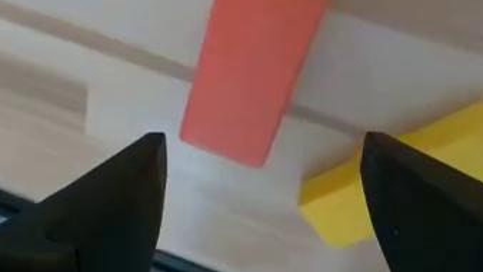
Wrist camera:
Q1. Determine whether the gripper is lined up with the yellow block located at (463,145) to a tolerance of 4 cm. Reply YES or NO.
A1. NO.

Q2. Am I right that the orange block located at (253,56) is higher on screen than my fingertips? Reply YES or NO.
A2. YES.

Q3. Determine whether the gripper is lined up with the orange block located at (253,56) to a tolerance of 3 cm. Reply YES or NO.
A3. YES.

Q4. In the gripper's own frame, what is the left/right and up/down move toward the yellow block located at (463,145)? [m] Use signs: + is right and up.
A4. [0.071, -0.020]

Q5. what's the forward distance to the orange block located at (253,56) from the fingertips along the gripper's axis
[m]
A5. 0.032

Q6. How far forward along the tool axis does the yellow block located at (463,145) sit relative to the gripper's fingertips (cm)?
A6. 4.1

